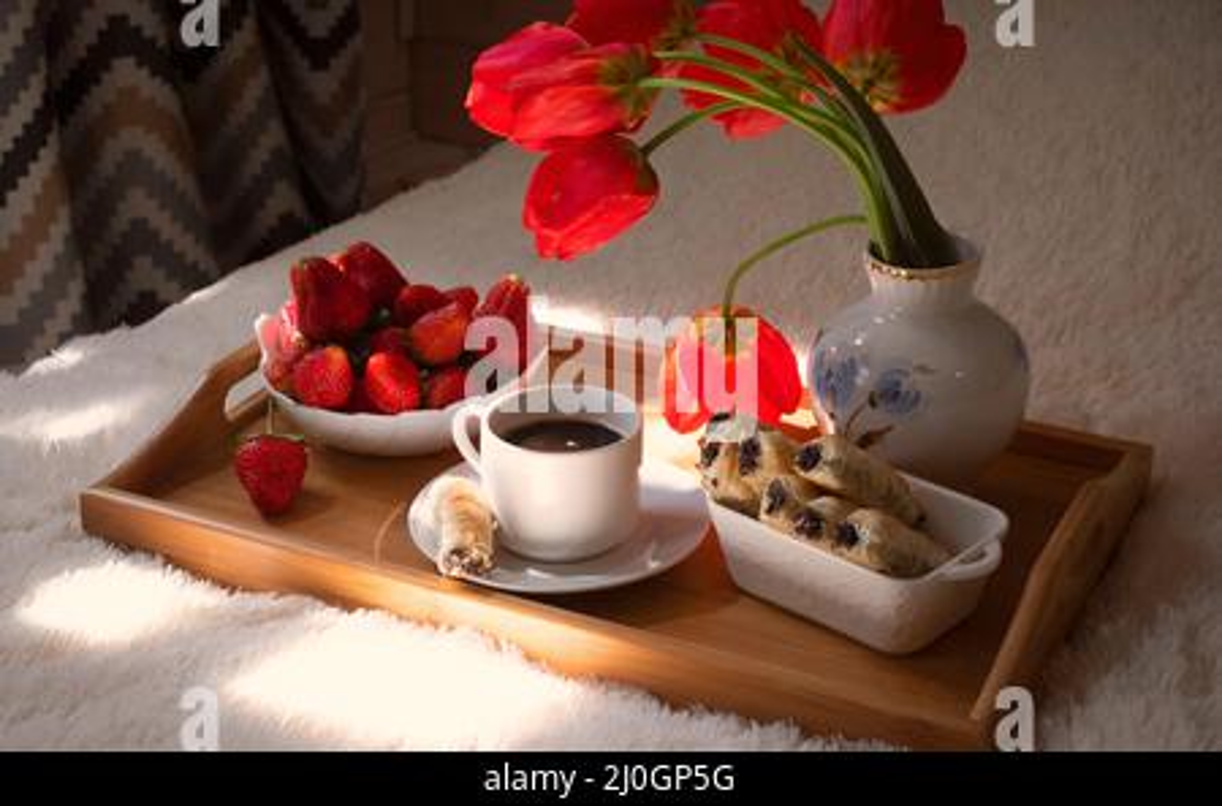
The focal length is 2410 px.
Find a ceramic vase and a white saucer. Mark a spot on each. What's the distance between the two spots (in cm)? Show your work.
Ceramic vase: pixel (921, 370), depth ≈ 124.2 cm
White saucer: pixel (604, 571), depth ≈ 120.7 cm
Difference in the image plane ≈ 19.2 cm
Depth difference = 124.2 − 120.7 = 3.5 cm
Total distance = √(difference in the image plane² + depth difference²) = √(19.2² + 3.5²) = 19.5 cm
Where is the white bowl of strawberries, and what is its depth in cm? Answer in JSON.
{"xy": [389, 351], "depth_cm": 133.5}
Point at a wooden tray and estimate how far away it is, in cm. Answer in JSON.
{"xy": [653, 614], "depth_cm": 119.1}
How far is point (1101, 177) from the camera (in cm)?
180.3
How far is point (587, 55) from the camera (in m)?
1.164
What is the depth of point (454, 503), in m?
1.221
